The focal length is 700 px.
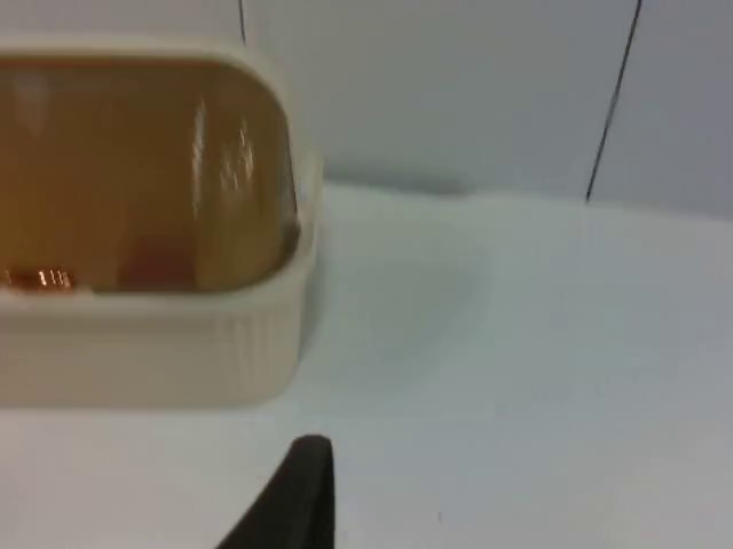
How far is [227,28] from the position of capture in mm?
769

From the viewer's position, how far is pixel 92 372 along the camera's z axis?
51.5 cm

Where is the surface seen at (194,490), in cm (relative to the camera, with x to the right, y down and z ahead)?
(-12.1, 13.9, 49.8)

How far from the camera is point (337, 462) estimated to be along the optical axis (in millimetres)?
517

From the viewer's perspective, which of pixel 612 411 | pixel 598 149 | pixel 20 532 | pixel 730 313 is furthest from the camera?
pixel 598 149

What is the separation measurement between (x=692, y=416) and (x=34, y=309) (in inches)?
19.30

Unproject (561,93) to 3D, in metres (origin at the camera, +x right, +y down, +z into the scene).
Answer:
(0.205, -0.211, 0.733)

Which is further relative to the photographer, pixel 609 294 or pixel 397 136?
pixel 397 136

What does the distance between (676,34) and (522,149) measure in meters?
0.186

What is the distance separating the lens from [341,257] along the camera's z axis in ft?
2.356

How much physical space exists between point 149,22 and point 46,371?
0.450 m

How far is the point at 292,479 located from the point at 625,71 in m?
0.711

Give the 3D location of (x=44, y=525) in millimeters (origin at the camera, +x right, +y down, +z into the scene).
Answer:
(-217, 157, 476)

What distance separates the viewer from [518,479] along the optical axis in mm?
507

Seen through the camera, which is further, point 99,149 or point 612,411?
point 612,411

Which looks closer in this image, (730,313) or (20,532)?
(20,532)

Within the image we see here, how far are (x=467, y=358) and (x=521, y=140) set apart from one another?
0.980 feet

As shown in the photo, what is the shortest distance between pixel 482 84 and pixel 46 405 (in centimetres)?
52.4

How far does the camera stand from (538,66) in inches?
28.38

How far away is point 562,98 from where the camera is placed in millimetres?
736

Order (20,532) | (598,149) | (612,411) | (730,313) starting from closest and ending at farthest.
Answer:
(20,532), (612,411), (730,313), (598,149)

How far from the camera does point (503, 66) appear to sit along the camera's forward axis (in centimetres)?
72.9

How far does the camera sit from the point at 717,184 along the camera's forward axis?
763 millimetres
